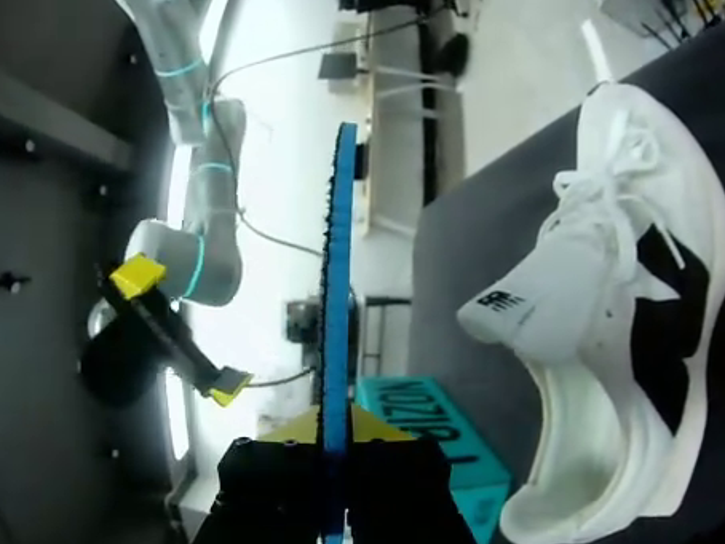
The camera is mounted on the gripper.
Measure the point at (553,74) to the point at (508,461), straight line. Answer in centimetres. A rough figure will do. Leave out the unit.
Answer:
168
I need to know which is nearer the camera, the point at (387,232) or the point at (503,118).
Answer:
point at (503,118)
Find the depth of the point at (550,313). Answer in centimetres. A rough figure will do. Leave out the unit.
Answer:
14
From the point at (503,118), how far is the point at (72,369)? Answer in centimetres. A rough figure will do. Leave out the unit.
Answer:
386
Quick one: depth of the point at (72,369)? Answer in centimetres. A rough figure will do. Leave out the unit.
Answer:
204
How far away from the viewer does the point at (553,74) sit? Answer in centimetres. A rough figure will do. Leave out the unit.
Answer:
124
What is the depth value of the point at (508,461)? Answer in centimetres. A rough figure will do. Leave out the unit.
Answer:
33
